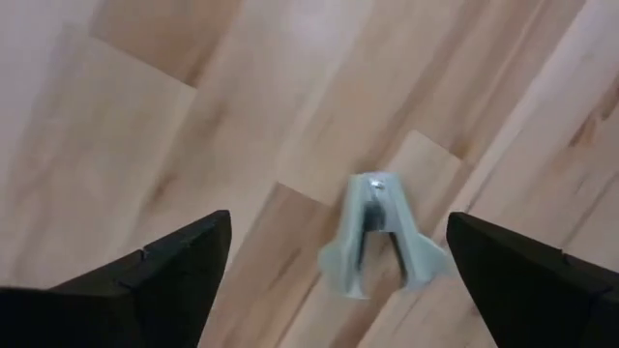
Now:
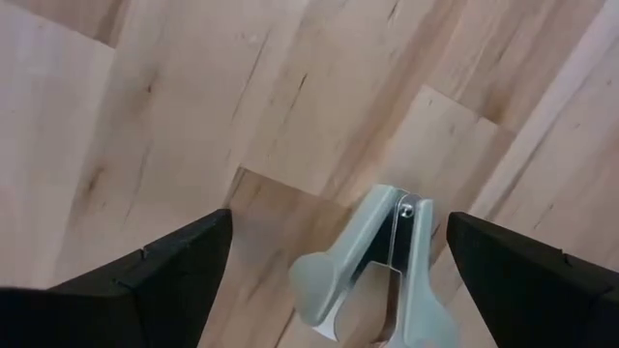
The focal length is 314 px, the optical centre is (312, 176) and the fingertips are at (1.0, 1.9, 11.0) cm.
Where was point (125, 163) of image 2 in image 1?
[189, 176]
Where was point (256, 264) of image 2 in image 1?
[279, 262]
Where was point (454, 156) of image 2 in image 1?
[431, 180]
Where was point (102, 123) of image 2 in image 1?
[177, 144]
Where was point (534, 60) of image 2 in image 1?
[486, 118]
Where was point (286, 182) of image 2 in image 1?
[310, 195]
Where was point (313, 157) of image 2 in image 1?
[331, 176]
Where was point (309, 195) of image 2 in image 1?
[324, 206]
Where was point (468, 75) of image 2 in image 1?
[443, 125]
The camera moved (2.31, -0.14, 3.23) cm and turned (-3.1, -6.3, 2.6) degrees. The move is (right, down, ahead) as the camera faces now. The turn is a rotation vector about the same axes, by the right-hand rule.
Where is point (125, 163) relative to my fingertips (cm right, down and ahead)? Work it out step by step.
Match in image 1: (189, 176)
Lens distortion: small
Without the rotation = (189, 176) rotated by (3.1, 6.3, -2.6) degrees = (227, 164)
Parallax in x = 227 - 125 = 102 px
Pixels from centre = 227 - 312 = -85 px
Depth = (focal length · move right - pixels from centre · move ahead) / parallax = (314 · 2.31 - (-85) · 3.23) / 102 = (725.34 - (-274.55)) / 102 = 999.89 / 102 = 9.8 cm
Right of the camera = (x - centre x) · depth / focal length = (125 - 312) · 9.8 / 314 = -5.8 cm
Down from the camera = (y - centre y) · depth / focal length = (163 - 176) · 9.8 / 314 = -0.4 cm
From the fingertips = (right, down, depth) - fingertips = (-5.8, -0.4, 9.8) - (1.0, 1.9, 11.0) = (-6.8, -2.3, -1.2) cm
Between the fingers? no
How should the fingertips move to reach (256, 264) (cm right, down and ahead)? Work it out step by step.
Match in image 1: (279, 262)
Lens distortion: small
Without the rotation = (279, 262) rotated by (3.1, 6.3, -2.6) degrees = (317, 244)
Parallax in x = 317 - 256 = 61 px
Pixels from centre = 317 - 312 = 5 px
Depth = (focal length · move right - pixels from centre · move ahead) / parallax = (314 · 2.31 - 5 · 3.23) / 61 = (725.34 - 16.15) / 61 = 709.19 / 61 = 11.6 cm
Right of the camera = (x - centre x) · depth / focal length = (256 - 312) · 11.6 / 314 = -2.1 cm
Down from the camera = (y - centre y) · depth / focal length = (264 - 176) · 11.6 / 314 = 3.3 cm
From the fingertips = (right, down, depth) - fingertips = (-2.1, 3.3, 11.6) - (1.0, 1.9, 11.0) = (-3.1, 1.4, 0.6) cm
Between the fingers? maybe
